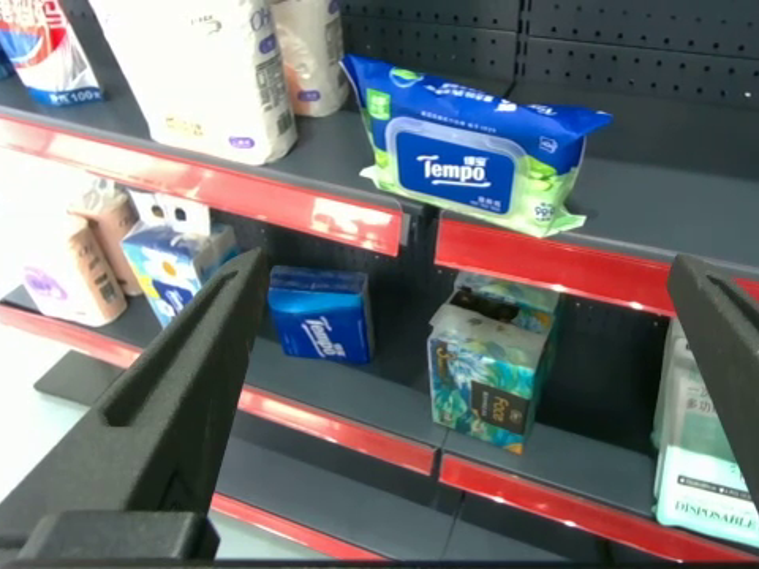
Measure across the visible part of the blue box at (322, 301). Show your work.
Physical size ~ 12.4 cm
Endpoints: (317, 358), (325, 271)
Apparent size = sqrt((325 - 317)**2 + (358 - 271)**2) = 87 px
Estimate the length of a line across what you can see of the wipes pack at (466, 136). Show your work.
Physical size ~ 8.9 cm
Endpoints: (449, 209), (477, 91)
Apparent size = sqrt((477 - 449)**2 + (209 - 91)**2) = 121 px
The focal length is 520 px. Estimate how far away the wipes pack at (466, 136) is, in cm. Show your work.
Distance from the camera = focal length * physical size / apparent size = 520 * 8.9 / 121 = 38.2 cm
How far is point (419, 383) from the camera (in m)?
0.716
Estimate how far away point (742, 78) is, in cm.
52.1
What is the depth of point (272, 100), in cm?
43.0
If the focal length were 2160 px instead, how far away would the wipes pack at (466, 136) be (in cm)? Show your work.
Distance from the camera = focal length * physical size / apparent size = 2160 * 8.9 / 121 = 158.9 cm
